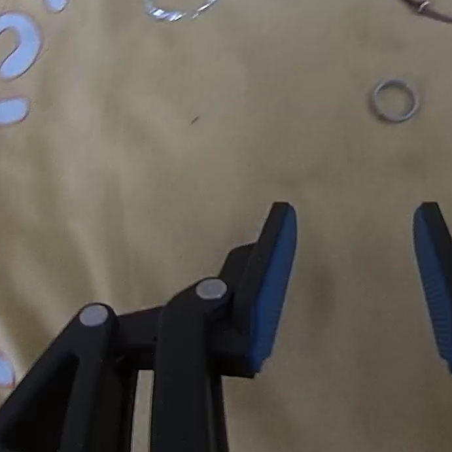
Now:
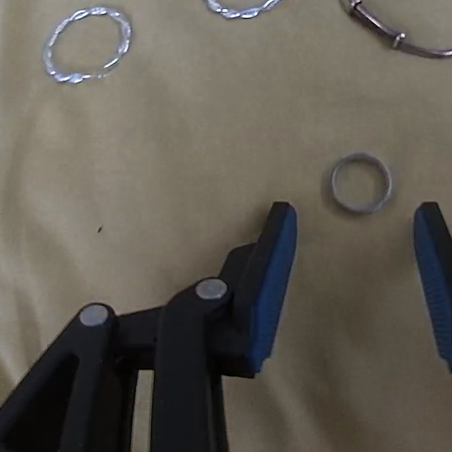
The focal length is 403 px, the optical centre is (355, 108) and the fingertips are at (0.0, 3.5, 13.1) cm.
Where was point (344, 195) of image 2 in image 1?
[383, 106]
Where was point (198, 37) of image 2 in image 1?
out of view
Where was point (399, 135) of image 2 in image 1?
[423, 72]
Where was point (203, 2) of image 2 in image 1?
out of view
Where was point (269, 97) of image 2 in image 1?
[328, 39]
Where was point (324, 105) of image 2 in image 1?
[368, 48]
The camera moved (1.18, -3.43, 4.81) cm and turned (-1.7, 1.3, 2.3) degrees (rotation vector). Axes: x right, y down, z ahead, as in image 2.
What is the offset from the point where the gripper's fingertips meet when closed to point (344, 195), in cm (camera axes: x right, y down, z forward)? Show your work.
Same point in image 1: (383, 106)
Lens distortion: small
Corrected for the turn = (383, 106) rotated by (1.7, -1.3, -2.3) degrees = (373, 93)
Disparity in y = 93 − 195 = -102 px
Pixels from centre = 93 − 108 = -15 px
Depth = (focal length × move down − pixels from centre × move ahead) ÷ disparity = (403 × (-3.43) − (-15) × 4.81) ÷ (-102) = (-1382.29 − (-72.15)) ÷ (-102) = -1310.14 ÷ (-102) = 12.8 cm
Right of the camera = (x − centre x) × depth ÷ focal length = (344 − 355) × 12.8 ÷ 403 = -0.3 cm
Down from the camera = (y − centre y) × depth ÷ focal length = (195 − 108) × 12.8 ÷ 403 = 2.8 cm
Offset = (right, down, depth) − fingertips = (-0.3, 2.8, 12.8) − (0.0, 3.5, 13.1) = (-0.3, -0.7, -0.3) cm
If I closed now, would that point be between the fingertips? yes
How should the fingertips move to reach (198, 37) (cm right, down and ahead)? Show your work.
Same point in image 1: out of view, so can't triangulate
Depth by eye ≈ 14.4 cm
Right of the camera ≈ -6.0 cm
Down from the camera ≈ -2.7 cm
Offset = (right, down, depth) − fingertips = (-6.0, -2.7, 14.4) − (0.0, 3.5, 13.1) = (-6.0, -6.2, 1.3) cm
If I closed now, would that point be between the fingertips? no
